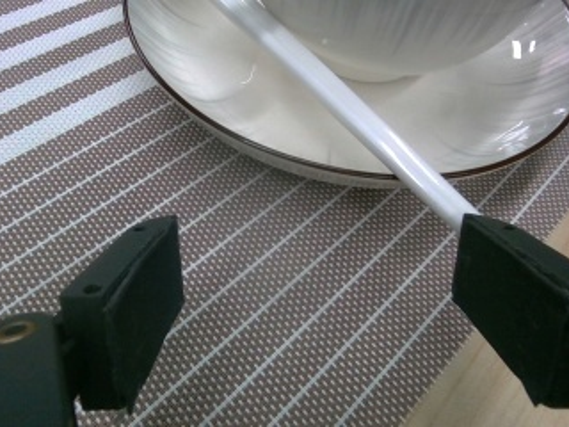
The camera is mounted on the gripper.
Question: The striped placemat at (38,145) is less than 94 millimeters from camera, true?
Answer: No

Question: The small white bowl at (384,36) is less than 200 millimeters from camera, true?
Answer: Yes

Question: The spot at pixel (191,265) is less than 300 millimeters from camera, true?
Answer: Yes

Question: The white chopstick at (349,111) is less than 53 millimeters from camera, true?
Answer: No

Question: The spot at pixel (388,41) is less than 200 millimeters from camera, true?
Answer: Yes

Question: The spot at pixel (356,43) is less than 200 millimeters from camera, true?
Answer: Yes

